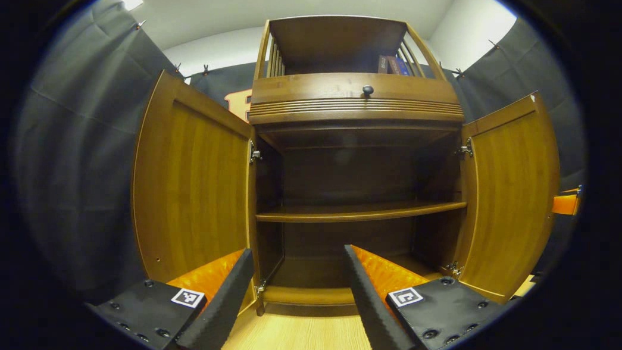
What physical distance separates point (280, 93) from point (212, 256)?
0.419m

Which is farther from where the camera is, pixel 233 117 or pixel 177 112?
pixel 233 117

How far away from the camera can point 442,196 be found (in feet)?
1.680

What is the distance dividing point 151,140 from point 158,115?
0.115 ft

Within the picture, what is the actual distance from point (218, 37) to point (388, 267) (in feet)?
6.988

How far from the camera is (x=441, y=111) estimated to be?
38.2 centimetres

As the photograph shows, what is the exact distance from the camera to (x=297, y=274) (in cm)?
61.5

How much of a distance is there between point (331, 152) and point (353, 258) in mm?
642

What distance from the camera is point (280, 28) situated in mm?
561

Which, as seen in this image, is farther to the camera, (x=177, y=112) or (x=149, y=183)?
(x=177, y=112)

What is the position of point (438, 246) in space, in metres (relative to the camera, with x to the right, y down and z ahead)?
(0.439, 0.282, 0.500)

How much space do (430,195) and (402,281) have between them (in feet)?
2.120

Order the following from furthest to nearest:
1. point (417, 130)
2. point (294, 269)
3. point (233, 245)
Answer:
point (294, 269) → point (417, 130) → point (233, 245)

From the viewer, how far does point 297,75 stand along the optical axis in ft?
1.402

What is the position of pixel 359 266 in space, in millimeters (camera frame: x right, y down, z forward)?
(34, 71, 114)

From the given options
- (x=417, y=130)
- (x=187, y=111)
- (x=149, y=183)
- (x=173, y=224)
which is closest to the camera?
(x=149, y=183)

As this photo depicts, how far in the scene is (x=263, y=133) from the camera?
0.428 m

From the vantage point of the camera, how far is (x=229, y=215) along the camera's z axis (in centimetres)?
31.4

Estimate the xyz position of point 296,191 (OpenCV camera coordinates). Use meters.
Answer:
(-0.059, 0.077, 0.755)

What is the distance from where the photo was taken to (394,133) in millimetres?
465

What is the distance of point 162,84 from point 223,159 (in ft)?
0.586

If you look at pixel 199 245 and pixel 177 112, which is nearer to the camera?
pixel 177 112

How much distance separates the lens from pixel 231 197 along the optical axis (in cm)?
32.4
